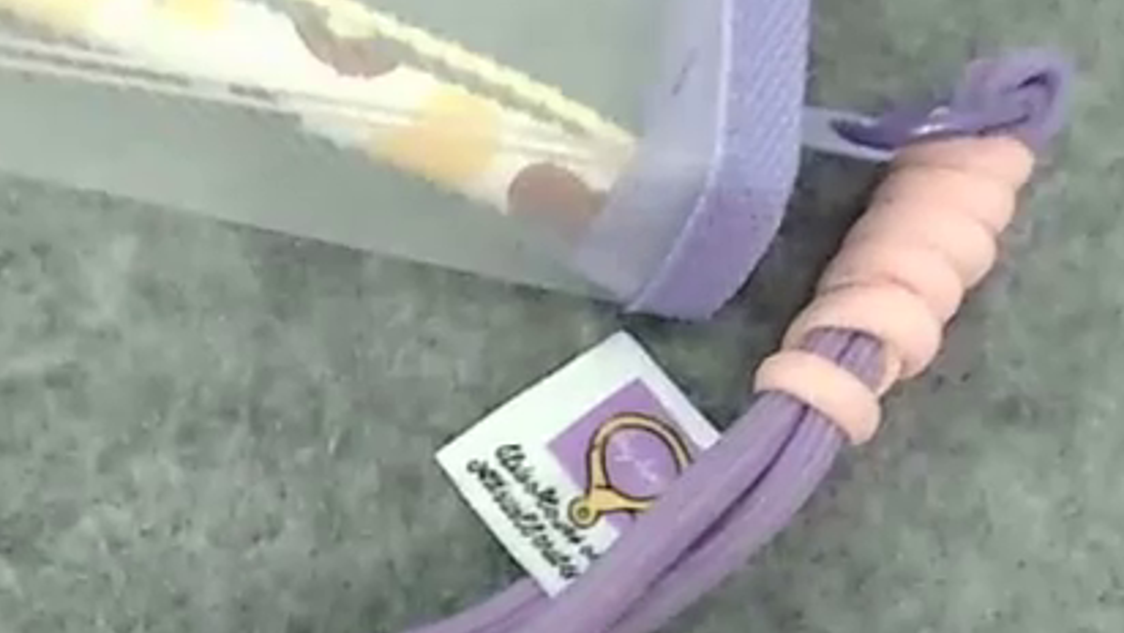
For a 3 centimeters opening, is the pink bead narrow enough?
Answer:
Yes.
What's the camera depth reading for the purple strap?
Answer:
13.9 centimeters.
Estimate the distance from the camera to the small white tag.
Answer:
14.7 centimeters.
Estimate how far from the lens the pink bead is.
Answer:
14.5 centimeters.
